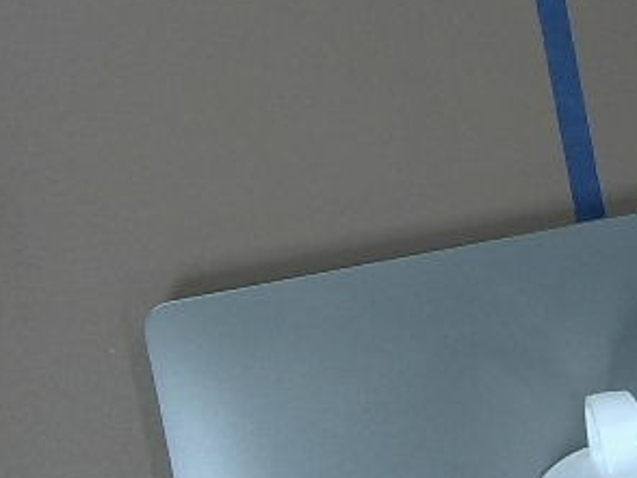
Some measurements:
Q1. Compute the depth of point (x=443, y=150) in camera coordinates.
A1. 33.9 centimetres.

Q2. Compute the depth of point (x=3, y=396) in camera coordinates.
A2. 36.7 centimetres.

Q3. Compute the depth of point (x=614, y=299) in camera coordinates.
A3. 32.9 centimetres.

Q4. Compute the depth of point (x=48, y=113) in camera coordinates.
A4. 35.5 centimetres.

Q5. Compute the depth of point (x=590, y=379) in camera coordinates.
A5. 33.2 centimetres.

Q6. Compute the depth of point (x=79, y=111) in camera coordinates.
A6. 35.4 centimetres.

